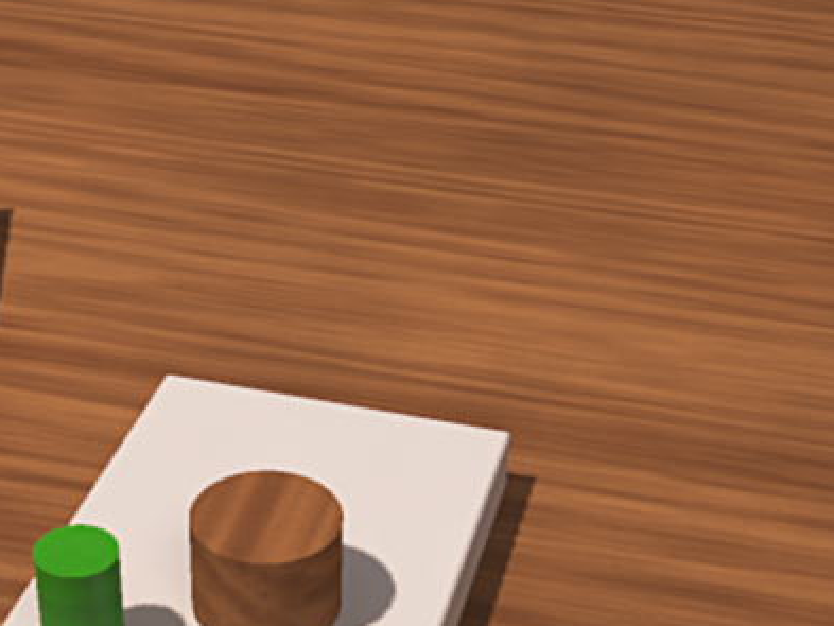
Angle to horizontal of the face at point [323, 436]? 0°
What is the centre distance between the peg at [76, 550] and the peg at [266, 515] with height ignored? 1.0 inches
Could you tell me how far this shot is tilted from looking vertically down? 59°
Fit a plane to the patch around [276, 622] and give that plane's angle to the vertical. 0°
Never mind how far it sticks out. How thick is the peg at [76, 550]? 0.4 inches
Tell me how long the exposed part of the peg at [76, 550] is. 0.7 inches
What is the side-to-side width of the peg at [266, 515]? 0.8 inches
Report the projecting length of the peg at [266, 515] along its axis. 0.6 inches
